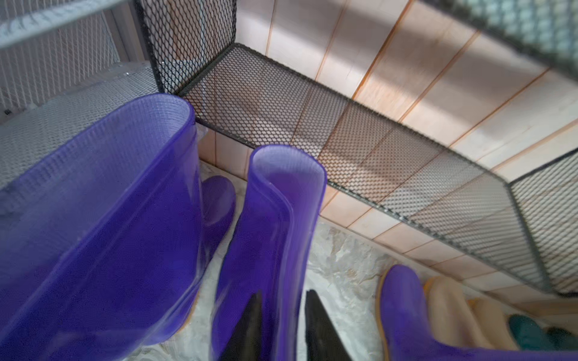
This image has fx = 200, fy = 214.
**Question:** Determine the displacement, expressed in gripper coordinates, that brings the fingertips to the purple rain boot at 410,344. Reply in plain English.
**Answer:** The TCP reaches the purple rain boot at 410,344 after a tool-frame translation of 181 mm right, 232 mm down and 99 mm forward.

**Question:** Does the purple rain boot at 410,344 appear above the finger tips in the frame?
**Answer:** No.

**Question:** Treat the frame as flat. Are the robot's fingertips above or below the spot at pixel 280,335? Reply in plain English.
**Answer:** In the frame, the robot's fingertips are above the spot at pixel 280,335.

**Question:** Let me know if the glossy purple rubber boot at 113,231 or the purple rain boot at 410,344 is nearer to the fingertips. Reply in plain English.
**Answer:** It's the glossy purple rubber boot.

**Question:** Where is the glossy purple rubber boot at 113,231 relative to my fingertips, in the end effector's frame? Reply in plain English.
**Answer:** The gripper should go 79 mm left, 28 mm up and 12 mm forward.

